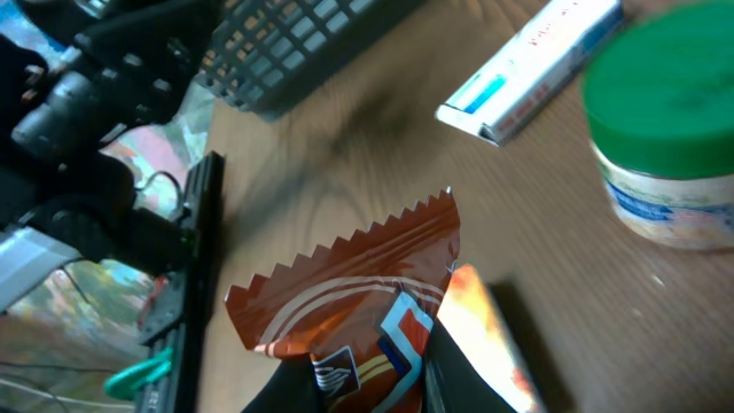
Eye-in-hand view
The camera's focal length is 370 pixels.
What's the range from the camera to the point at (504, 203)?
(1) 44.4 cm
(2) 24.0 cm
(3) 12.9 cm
2

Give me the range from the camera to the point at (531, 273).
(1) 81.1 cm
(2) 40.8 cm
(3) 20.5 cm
3

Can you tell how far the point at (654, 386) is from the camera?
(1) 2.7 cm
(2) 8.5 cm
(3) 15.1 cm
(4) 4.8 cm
3

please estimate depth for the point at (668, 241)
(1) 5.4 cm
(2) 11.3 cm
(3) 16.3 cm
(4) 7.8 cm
3

